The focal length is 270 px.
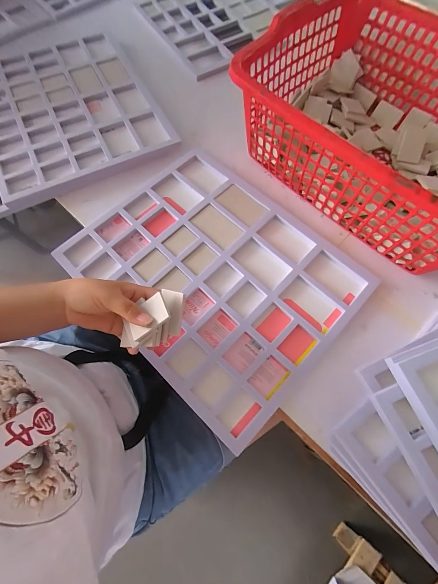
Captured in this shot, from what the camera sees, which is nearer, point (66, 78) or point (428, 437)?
point (428, 437)

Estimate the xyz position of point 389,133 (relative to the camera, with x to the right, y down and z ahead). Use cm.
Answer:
(36.2, -33.7, 58.0)

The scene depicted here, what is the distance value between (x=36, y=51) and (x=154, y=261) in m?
0.722

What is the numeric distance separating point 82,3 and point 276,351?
3.873 feet

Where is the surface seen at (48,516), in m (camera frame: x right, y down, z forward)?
(-0.115, 0.151, 0.177)

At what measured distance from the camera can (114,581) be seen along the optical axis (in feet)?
3.193

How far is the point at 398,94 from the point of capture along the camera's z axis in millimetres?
547

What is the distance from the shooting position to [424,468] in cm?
28.7

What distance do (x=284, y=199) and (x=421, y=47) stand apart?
1.179 feet

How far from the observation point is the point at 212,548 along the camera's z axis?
1.053 metres

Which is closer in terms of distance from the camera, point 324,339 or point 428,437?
point 428,437

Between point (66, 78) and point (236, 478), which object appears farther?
point (236, 478)

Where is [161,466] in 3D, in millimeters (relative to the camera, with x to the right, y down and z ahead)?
(-86, 256, 392)

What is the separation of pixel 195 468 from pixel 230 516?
0.972 metres

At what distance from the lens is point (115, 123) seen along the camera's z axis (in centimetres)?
55.2

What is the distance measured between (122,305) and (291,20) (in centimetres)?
53.4

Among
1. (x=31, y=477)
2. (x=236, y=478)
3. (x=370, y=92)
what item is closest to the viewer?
(x=31, y=477)

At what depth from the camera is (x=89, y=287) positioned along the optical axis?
1.012 feet

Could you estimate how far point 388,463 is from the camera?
0.318 metres

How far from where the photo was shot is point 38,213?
1.403 metres

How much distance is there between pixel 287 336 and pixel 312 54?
1.765 ft

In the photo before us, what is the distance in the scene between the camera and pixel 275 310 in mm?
434

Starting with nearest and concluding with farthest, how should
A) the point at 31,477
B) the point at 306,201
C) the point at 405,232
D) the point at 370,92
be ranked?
the point at 31,477
the point at 405,232
the point at 306,201
the point at 370,92
